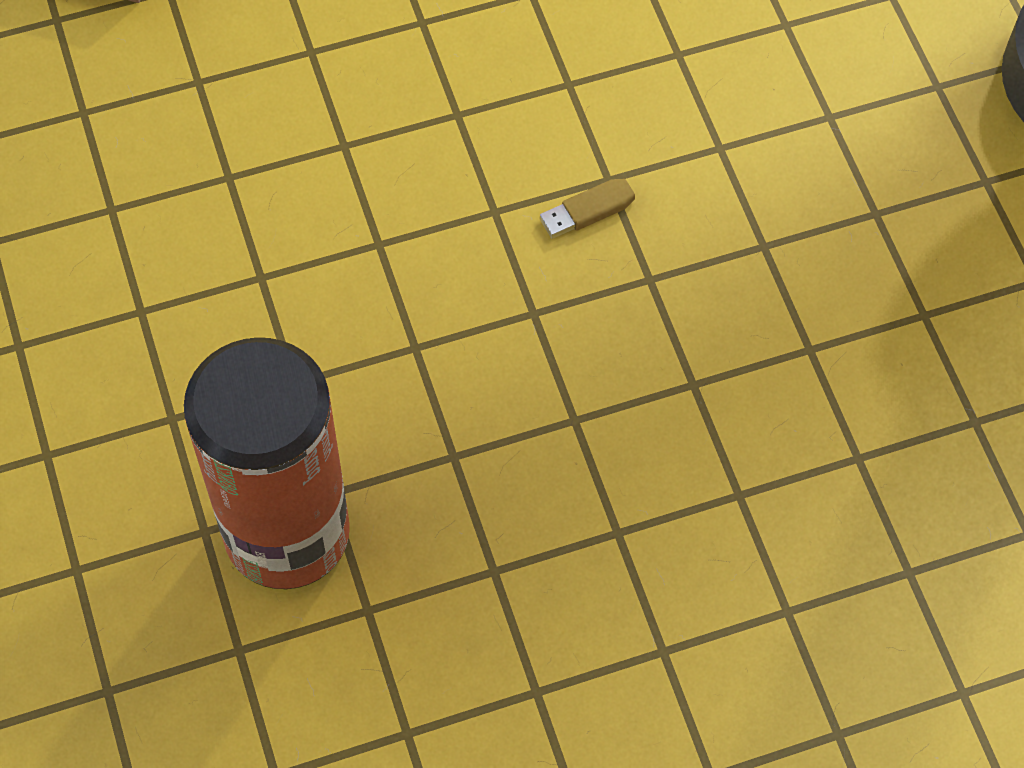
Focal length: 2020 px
Question: How far away does the spot at pixel (69, 74) sit from the point where this was shot? (in cm)
Answer: 95.4

Question: How far away does the can located at (269, 460) sit from the point where this was shot? (in cm)
Answer: 72.6

Question: How far away does the plug located at (588, 207) sit from the point where this was shot? (in cm)
Answer: 91.7

Question: How far away does the spot at pixel (231, 549) sit from the point where this was shot? (in cm)
Answer: 82.1

Question: How far away does the spot at pixel (804, 171) sit from the point where this was shot? (in cm)
Answer: 93.6

Question: How far away does the spot at pixel (268, 465) sit from the point where this was shot? (in cm)
Answer: 72.6

Question: How far away from the viewer does the spot at pixel (353, 481) sit? (in cm)
Answer: 86.6

